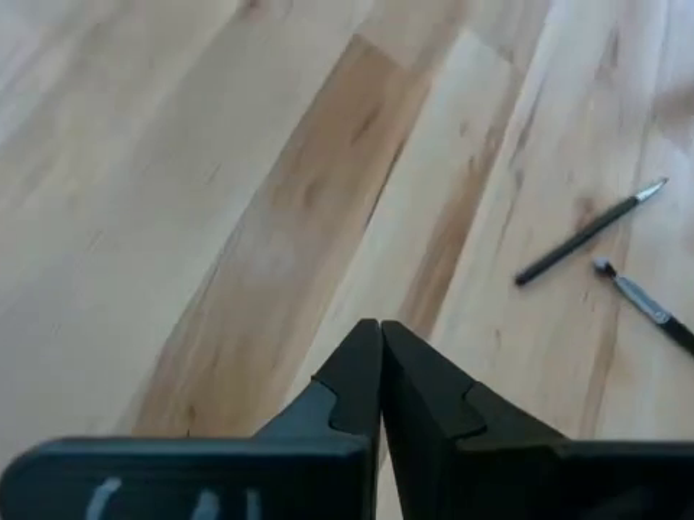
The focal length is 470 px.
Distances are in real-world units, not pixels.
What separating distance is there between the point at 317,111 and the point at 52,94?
0.302ft

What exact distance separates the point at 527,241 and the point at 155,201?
164 mm

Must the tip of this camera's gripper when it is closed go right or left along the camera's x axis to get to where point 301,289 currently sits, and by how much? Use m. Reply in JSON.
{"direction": "left", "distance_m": 0.026}

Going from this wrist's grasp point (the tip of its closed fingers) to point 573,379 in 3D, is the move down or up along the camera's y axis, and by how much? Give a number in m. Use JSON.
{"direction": "down", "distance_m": 0.035}

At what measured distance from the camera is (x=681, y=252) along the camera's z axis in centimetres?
27.3

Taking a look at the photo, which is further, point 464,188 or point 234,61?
point 464,188

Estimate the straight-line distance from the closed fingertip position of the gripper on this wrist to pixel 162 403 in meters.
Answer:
0.08

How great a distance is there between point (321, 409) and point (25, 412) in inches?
4.27

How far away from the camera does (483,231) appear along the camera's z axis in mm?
212

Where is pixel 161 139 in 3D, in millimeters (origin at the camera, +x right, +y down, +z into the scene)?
(-64, -41, 160)

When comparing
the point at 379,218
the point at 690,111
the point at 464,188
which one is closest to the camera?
the point at 379,218

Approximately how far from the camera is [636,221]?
0.26m

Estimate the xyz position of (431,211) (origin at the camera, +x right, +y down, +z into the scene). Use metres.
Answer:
(0.036, -0.021, 0.202)

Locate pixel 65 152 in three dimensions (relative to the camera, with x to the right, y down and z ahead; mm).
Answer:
(-89, -34, 147)

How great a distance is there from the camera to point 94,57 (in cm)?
15.7

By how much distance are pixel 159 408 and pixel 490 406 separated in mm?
111

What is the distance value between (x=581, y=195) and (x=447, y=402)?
0.22 meters

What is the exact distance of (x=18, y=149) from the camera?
141 millimetres

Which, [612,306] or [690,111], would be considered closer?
[612,306]

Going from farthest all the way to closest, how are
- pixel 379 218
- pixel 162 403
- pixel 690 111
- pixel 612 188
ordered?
pixel 690 111 → pixel 612 188 → pixel 379 218 → pixel 162 403

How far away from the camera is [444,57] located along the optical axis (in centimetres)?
22.7

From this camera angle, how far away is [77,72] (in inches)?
6.04

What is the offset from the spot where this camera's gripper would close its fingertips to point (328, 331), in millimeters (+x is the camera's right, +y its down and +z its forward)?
(-16, 6, 61)

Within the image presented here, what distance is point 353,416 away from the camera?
0.205 ft

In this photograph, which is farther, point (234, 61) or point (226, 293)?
point (234, 61)

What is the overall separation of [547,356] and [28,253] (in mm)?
205

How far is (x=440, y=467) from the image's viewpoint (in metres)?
0.06
